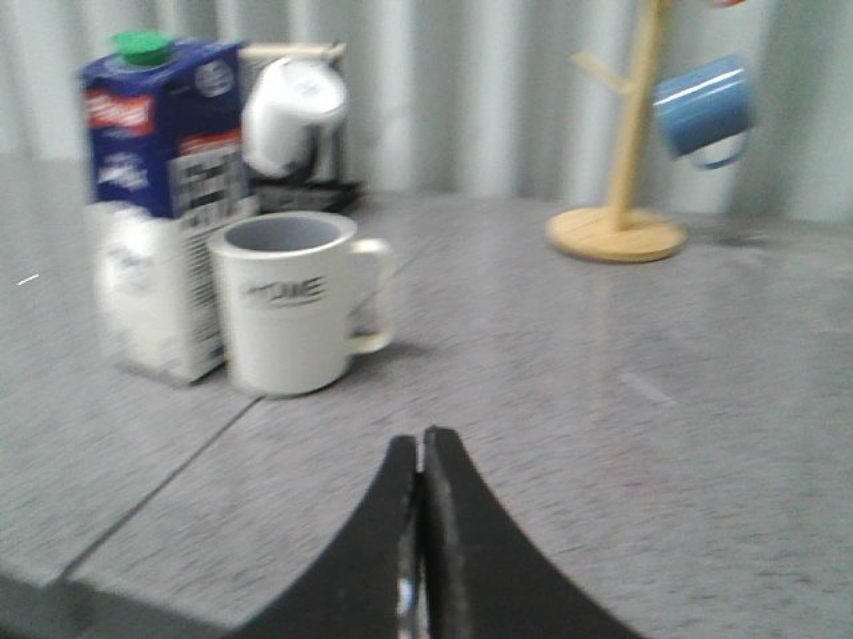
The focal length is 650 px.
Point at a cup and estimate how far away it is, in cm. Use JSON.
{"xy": [283, 265], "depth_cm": 37.2}
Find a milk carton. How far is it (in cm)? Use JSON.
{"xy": [164, 105], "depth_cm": 35.6}
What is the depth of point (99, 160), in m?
0.386
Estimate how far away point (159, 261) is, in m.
0.391
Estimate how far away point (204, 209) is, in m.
0.397
